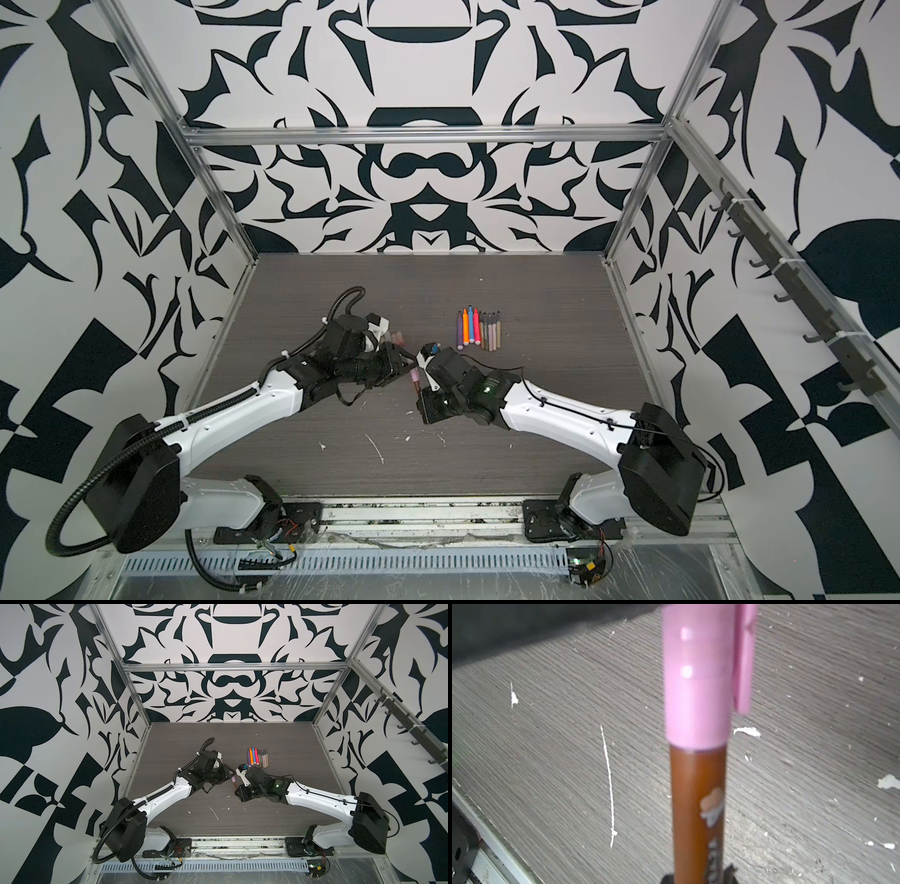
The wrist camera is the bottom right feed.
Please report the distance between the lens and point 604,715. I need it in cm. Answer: 25.0
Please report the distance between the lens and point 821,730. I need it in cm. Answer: 17.7
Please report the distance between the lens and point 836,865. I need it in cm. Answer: 17.9
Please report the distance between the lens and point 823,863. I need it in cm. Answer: 18.3
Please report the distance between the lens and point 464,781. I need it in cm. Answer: 33.4
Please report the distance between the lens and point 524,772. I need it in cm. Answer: 29.4
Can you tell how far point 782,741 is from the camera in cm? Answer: 18.8
